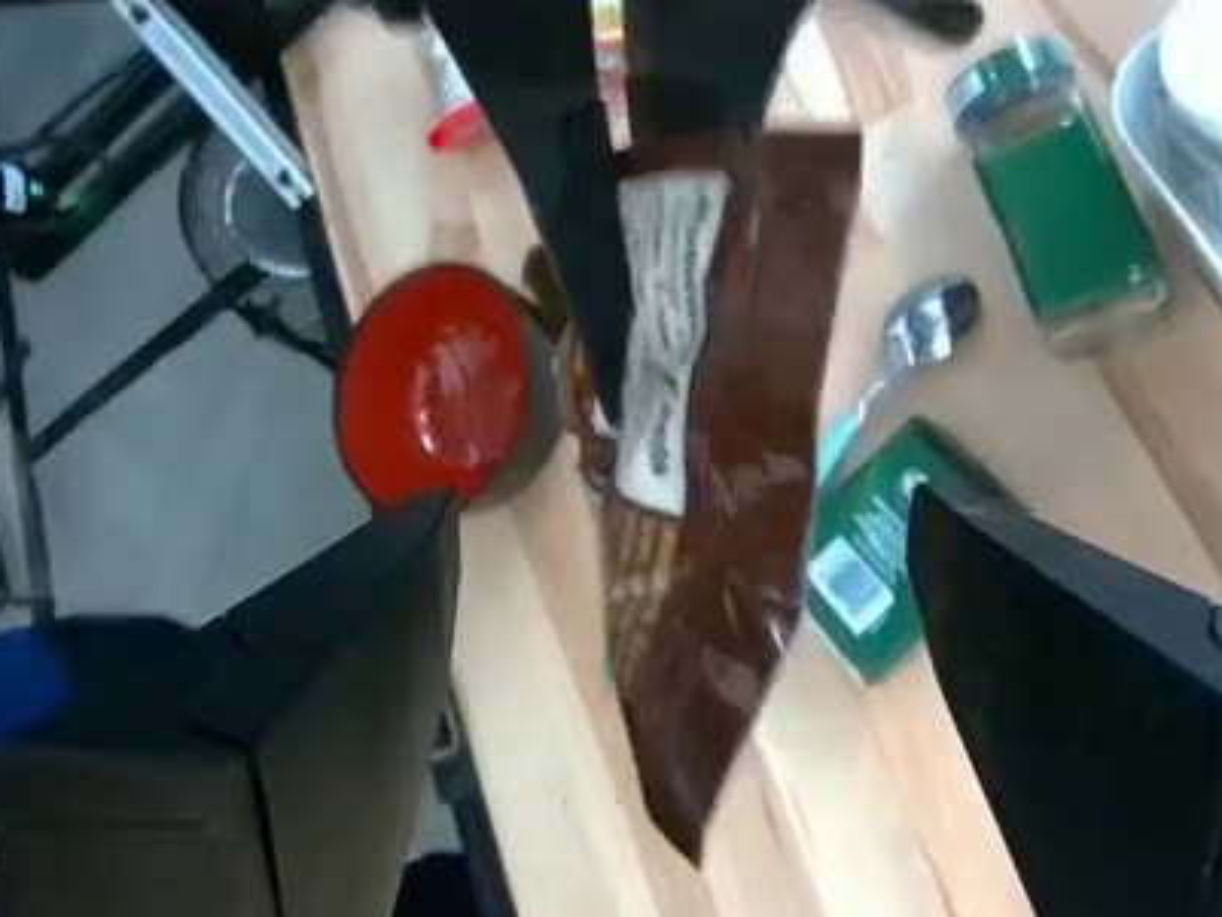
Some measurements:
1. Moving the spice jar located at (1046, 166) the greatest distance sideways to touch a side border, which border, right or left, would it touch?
left
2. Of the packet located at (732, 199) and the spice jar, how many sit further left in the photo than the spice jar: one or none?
one
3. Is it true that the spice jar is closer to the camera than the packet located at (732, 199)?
no
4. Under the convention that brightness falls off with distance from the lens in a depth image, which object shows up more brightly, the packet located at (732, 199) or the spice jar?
the packet
